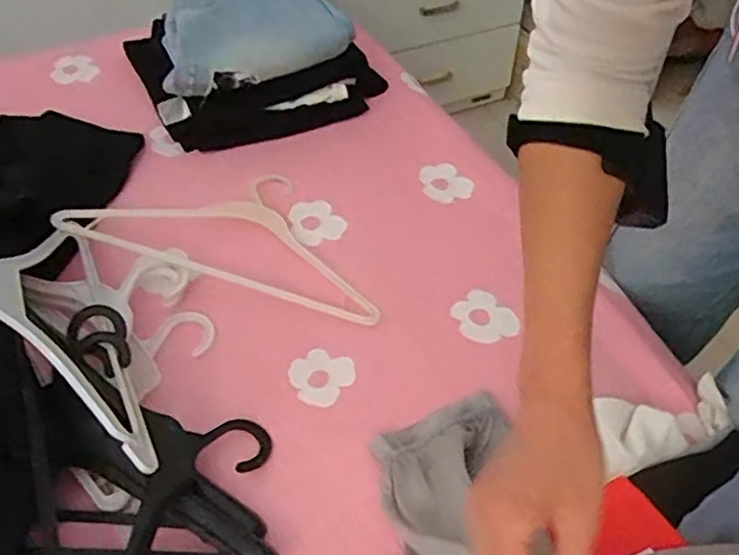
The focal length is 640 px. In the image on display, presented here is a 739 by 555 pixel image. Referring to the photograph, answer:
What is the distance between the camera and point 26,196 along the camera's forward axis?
741 mm

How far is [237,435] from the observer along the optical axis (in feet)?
2.02

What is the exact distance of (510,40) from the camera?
174.3 cm

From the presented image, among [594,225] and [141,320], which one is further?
[141,320]

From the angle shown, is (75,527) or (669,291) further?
(669,291)

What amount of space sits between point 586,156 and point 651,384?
384 millimetres

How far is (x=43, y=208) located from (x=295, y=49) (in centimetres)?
38.5

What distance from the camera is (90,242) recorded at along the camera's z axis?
75.0 centimetres

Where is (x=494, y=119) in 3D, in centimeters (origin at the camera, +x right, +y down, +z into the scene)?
(34.9, -43.9, 178.0)

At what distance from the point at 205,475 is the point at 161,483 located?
3.8cm

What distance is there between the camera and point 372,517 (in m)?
0.58

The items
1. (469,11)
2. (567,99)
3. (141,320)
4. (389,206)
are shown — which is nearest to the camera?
(567,99)

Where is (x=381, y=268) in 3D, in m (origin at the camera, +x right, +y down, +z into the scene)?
(0.016, -0.011, 0.812)

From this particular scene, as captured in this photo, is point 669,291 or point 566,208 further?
point 669,291

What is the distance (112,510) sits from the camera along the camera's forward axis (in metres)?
0.58

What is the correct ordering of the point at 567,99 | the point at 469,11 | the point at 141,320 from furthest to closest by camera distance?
the point at 469,11, the point at 141,320, the point at 567,99

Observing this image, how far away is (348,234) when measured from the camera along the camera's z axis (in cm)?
82.1

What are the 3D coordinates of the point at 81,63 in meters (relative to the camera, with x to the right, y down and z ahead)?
(-0.443, -0.330, 1.043)

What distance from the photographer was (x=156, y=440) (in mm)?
578

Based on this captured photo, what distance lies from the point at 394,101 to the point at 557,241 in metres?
0.67

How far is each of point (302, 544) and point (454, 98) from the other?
55.97 inches

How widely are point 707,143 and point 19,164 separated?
30.20 inches

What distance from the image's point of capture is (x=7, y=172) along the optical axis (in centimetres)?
76.4
